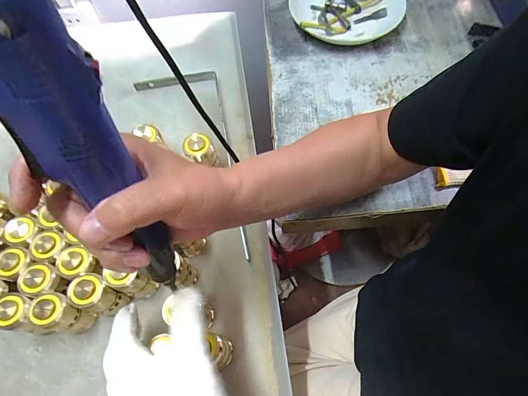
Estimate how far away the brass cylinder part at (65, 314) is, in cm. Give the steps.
Endpoints: (26, 315), (96, 316)
Actual size: about 7.8 cm
Size in pixels = sqrt((96 - 26)^2 + (316 - 315)^2) = 70 px
Focal length: about 320 px
Depth = focal length * actual size / size in pixels = 320 * 7.8 / 70 = 35.7 cm
